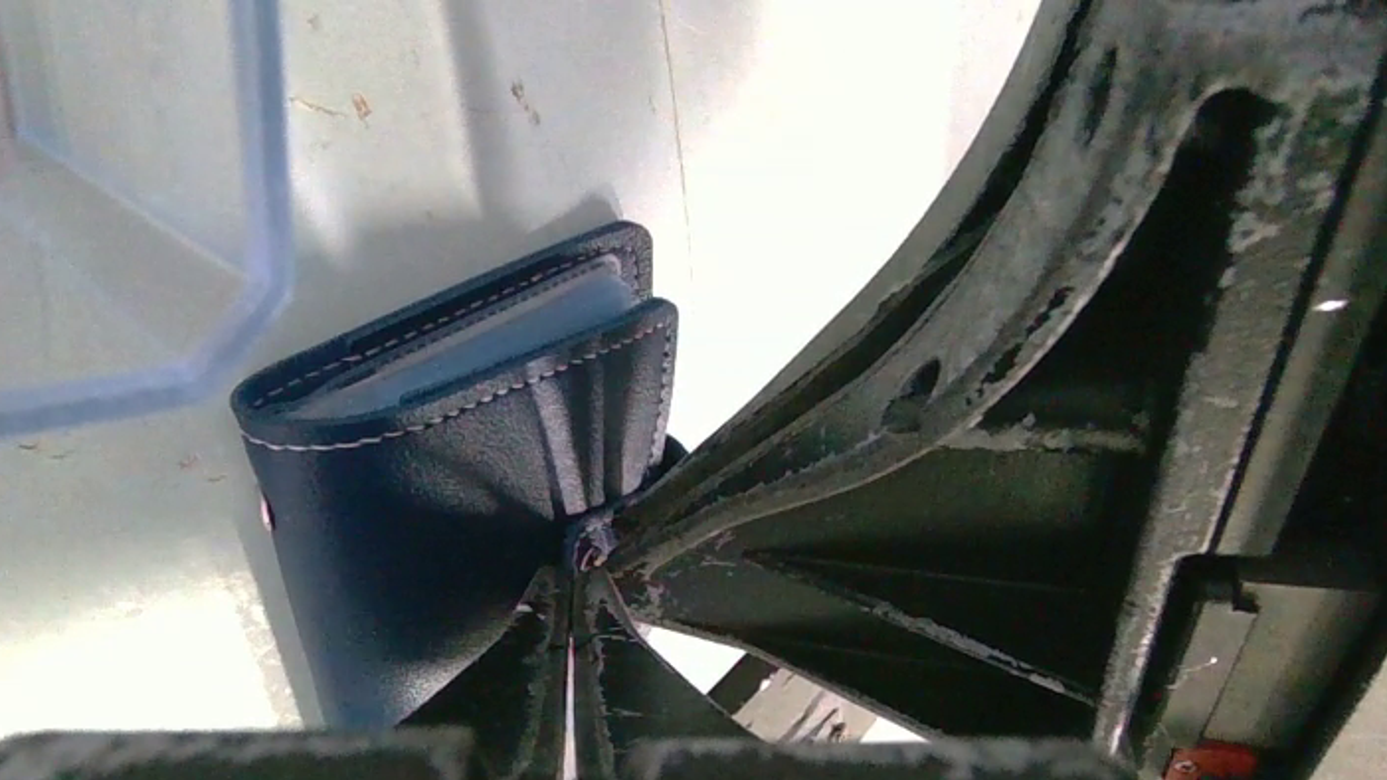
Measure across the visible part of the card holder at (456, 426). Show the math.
True size ≈ 6.8 cm
Edges: (279, 563), (667, 404)
Size in pixels = √((667 − 279)² + (563 − 404)²) = 419 px
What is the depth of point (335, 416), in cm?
10.8
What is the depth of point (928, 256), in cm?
10.8
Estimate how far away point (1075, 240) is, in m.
0.065
